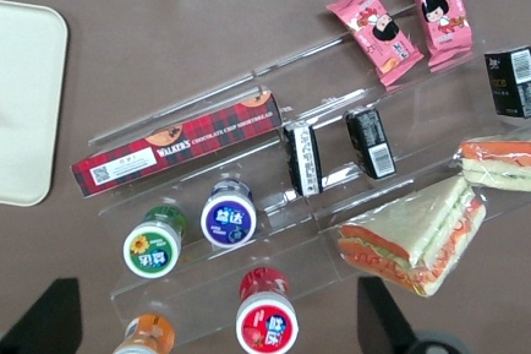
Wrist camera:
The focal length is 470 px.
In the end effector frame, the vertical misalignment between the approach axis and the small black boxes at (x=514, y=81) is 5 cm up.
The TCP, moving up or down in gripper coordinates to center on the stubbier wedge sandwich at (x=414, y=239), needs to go 8 cm down.
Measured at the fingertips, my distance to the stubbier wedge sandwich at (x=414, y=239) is 29 cm.
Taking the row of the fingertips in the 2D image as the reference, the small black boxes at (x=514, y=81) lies above it.
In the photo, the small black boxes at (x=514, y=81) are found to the right of the gripper.
